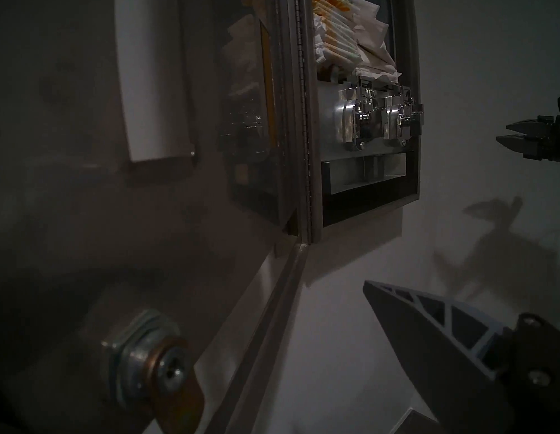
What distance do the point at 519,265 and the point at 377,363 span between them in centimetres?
42.9

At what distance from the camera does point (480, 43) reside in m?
0.55

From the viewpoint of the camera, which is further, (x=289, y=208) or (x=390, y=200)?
(x=390, y=200)

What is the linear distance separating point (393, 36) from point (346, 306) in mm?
484

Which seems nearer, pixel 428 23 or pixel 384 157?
pixel 384 157

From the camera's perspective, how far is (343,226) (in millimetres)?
360

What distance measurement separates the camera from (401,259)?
615 mm

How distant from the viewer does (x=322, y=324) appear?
17.60 inches

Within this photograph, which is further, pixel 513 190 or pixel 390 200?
pixel 513 190

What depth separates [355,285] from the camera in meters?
0.50

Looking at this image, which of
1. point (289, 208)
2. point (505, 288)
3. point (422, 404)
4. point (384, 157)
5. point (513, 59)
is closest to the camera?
point (289, 208)

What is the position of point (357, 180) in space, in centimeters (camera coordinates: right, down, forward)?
(11.4, -5.3, 39.4)

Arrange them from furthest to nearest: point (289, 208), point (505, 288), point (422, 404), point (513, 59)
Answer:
point (422, 404) → point (505, 288) → point (513, 59) → point (289, 208)

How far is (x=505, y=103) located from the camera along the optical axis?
21.80 inches

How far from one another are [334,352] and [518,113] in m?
0.67

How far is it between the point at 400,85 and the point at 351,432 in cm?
78.3

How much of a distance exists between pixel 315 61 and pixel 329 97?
0.06 m

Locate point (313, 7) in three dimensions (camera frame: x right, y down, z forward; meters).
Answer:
(0.038, -0.230, 0.271)

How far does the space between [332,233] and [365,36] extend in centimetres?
27.7

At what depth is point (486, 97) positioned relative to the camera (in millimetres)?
583

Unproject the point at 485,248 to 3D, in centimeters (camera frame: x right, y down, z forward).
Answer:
(53.5, 8.3, 65.5)

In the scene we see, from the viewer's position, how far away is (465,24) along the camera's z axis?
1.837 feet

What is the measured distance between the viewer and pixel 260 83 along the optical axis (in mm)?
250
